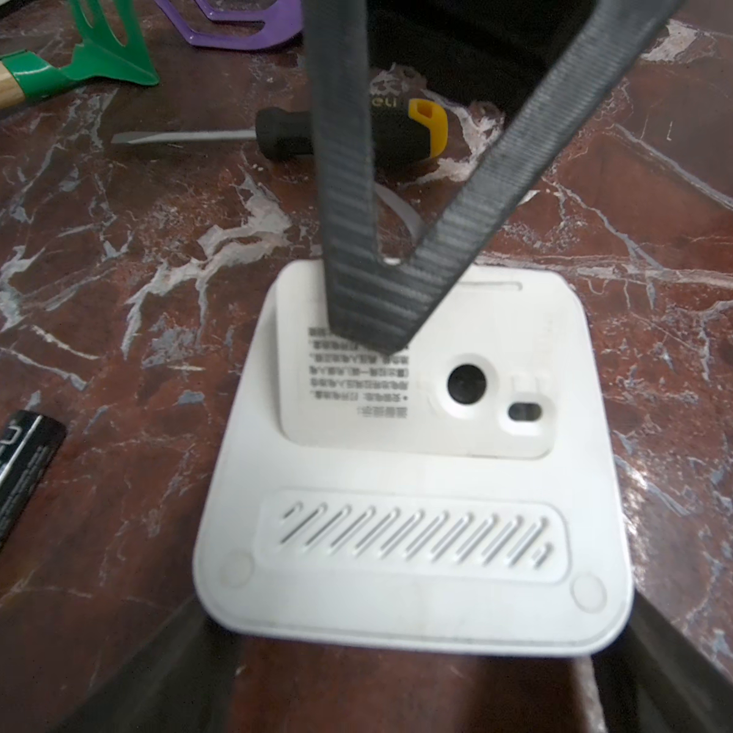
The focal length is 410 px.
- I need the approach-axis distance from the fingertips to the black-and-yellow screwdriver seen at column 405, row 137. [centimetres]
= 14.2
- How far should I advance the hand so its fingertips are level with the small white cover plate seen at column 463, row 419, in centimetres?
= 0.7
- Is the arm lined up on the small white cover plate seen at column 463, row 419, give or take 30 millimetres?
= no
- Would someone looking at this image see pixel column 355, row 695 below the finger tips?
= yes
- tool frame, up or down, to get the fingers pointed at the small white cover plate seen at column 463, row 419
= up
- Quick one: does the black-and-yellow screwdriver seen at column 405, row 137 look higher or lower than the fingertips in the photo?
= higher
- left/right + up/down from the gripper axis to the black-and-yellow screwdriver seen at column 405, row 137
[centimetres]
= left: 0.4 and up: 8.9
